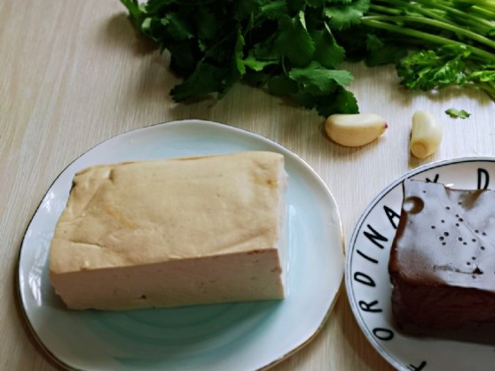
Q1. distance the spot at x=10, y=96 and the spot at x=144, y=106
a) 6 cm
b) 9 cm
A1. b) 9 cm

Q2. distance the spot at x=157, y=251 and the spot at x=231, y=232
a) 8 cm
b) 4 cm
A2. b) 4 cm

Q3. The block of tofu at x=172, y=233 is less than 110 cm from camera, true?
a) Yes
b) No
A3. a) Yes

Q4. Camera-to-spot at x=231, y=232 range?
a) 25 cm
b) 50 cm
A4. b) 50 cm

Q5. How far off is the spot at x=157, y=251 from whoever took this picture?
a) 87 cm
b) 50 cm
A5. b) 50 cm

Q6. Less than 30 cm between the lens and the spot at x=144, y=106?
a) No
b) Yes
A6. a) No

